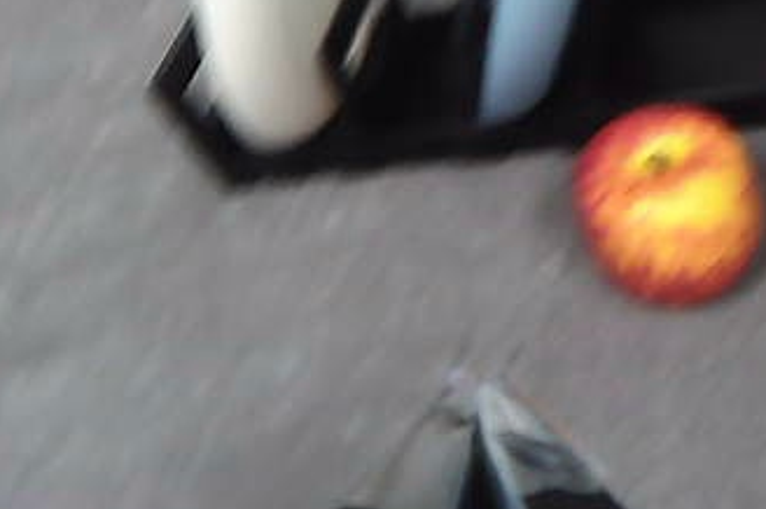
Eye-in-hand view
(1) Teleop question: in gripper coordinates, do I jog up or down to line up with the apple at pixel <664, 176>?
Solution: down
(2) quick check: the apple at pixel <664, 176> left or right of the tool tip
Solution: right
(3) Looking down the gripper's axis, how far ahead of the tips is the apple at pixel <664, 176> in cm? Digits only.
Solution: 25.1
